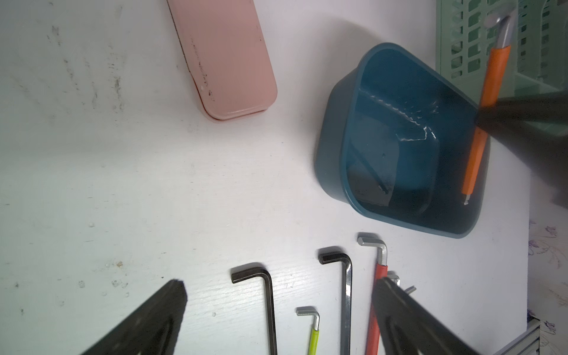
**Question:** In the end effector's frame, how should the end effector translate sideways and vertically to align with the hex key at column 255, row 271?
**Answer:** left 1.0 inches, down 3.6 inches

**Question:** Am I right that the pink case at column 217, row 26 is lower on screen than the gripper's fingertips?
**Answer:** no

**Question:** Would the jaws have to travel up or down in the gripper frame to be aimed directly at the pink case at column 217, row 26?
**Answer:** up

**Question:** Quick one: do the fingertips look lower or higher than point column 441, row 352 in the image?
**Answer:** higher

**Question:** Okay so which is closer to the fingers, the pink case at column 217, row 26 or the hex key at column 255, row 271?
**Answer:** the hex key

